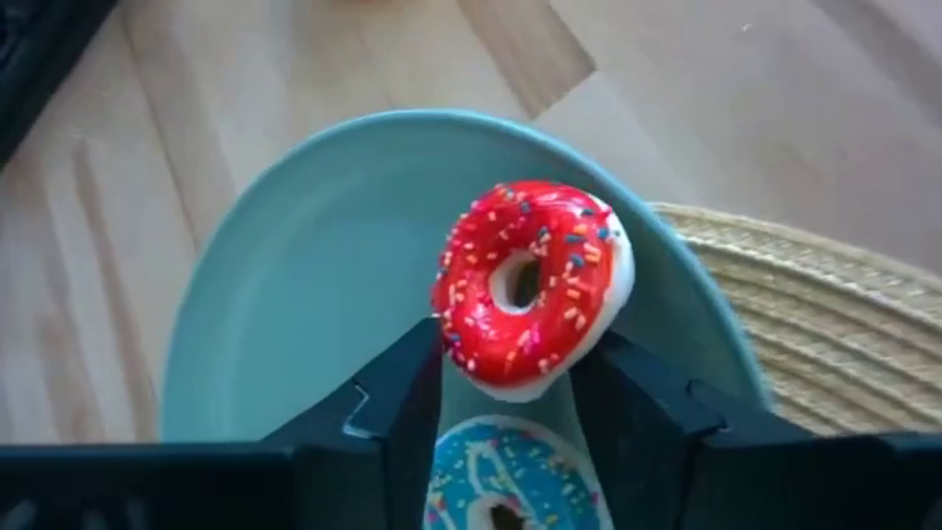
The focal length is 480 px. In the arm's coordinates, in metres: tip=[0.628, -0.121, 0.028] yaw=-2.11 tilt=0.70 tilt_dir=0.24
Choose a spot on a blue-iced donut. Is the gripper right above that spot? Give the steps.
Blue-iced donut: at (493, 479)
Where the gripper would land: (514, 344)
Error right in the picture ≈ -0.004 m
Error up in the picture ≈ -0.029 m
Picture right, in the arm's axes = (cos(yaw), sin(yaw)) = (cos(-2.11), sin(-2.11)) = (-0.513, -0.858)
Picture up, in the arm's axes = (-sin(yaw), cos(yaw)) = (0.858, -0.513)
Move = error right * picture right + error up * picture up = -0.004 * (-0.513, -0.858) + (-0.029) * (0.858, -0.513) = (-0.023, 0.018) m
New position = tip + move = (0.628, -0.121) + (-0.023, 0.018) = (0.605, -0.103) m
Length of the move = sqrt((-0.023)^2 + 0.018^2) = 0.029 m
Lined up (within 0.02 m)? 0.029 >= 0.02, so no
